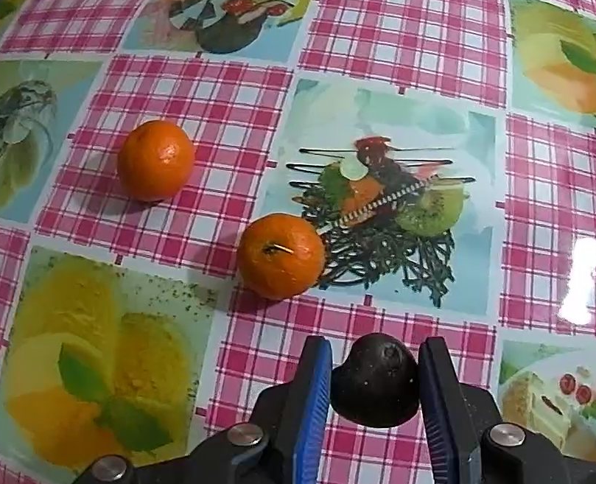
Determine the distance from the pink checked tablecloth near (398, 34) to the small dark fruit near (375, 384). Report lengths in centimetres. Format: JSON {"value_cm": 22}
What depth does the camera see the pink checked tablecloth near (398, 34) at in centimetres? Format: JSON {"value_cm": 25}
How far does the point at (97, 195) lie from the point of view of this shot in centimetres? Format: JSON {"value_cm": 23}
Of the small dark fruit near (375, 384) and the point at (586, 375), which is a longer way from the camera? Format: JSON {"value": "point at (586, 375)"}
